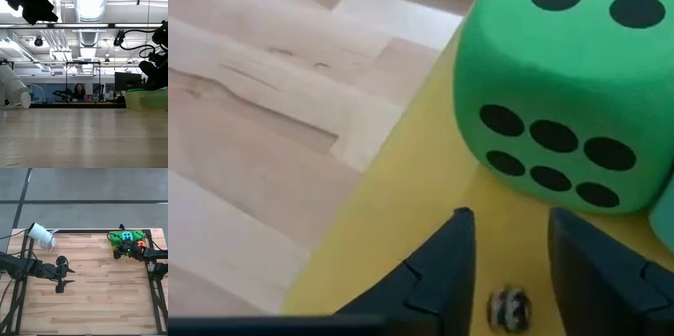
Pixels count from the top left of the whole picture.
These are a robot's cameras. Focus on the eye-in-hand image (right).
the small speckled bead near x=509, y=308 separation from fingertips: 6.6 cm
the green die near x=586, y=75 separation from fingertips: 4.9 cm
